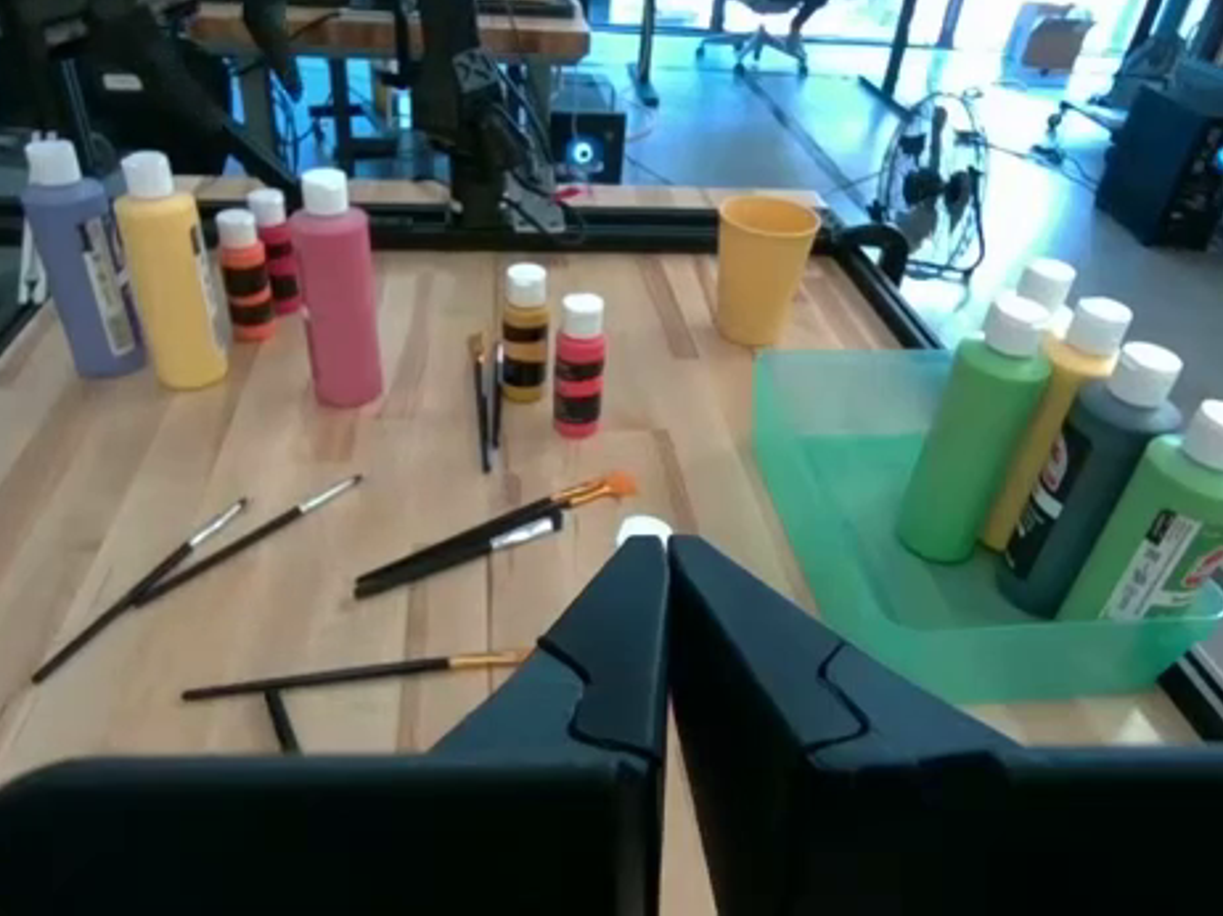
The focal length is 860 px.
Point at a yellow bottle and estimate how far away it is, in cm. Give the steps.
Pixel: (176, 297)
Edges: (138, 152), (201, 385)
Size in pixels = √((201 - 138)² + (385 - 152)²) = 241 px
Real size ≈ 16.3 cm
Depth = focal length · real size / size in pixels = 860 · 16.3 / 241 = 58.2 cm
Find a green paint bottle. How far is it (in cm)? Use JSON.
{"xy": [1195, 491], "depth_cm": 37.5}
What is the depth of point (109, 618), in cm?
44.5
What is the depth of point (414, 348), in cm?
68.8
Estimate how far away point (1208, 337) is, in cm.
260.2
